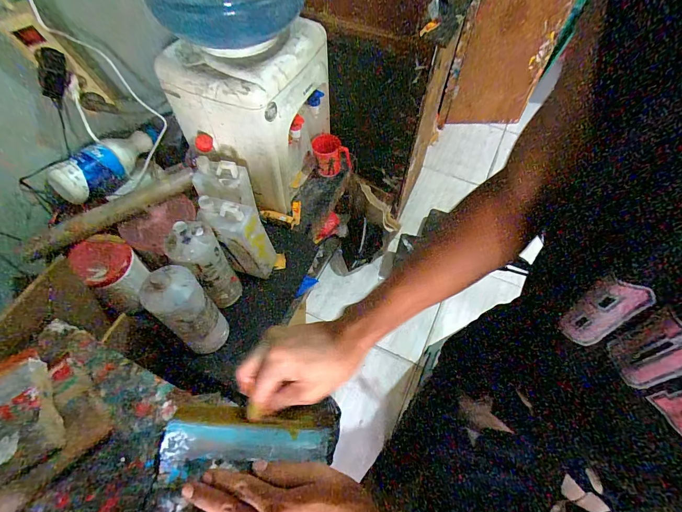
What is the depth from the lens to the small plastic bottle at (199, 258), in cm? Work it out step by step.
Edge pixels: (171, 227), (242, 293)
Real size across the view ~ 17.9 cm
Size in pixels = sqrt((242 - 171)**2 + (293 - 227)**2) = 97 px
Focal length ~ 350 px
Depth = focal length * real size / size in pixels = 350 * 17.9 / 97 = 64.6 cm
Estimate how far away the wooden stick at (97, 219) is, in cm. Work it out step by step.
Edge pixels: (24, 254), (193, 172)
Real size across the view ~ 34.8 cm
Size in pixels = sqrt((193 - 24)**2 + (254 - 172)**2) = 188 px
Depth = focal length * real size / size in pixels = 350 * 34.8 / 188 = 64.8 cm
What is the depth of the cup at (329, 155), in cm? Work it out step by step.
Edge pixels: (324, 133), (335, 175)
Real size across the view ~ 11.5 cm
Size in pixels = sqrt((335 - 324)**2 + (175 - 133)**2) = 43 px
Depth = focal length * real size / size in pixels = 350 * 11.5 / 43 = 93.6 cm
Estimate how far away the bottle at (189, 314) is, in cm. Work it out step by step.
Edge pixels: (149, 274), (226, 341)
Real size across the view ~ 17.8 cm
Size in pixels = sqrt((226 - 149)**2 + (341 - 274)**2) = 102 px
Depth = focal length * real size / size in pixels = 350 * 17.8 / 102 = 61.1 cm
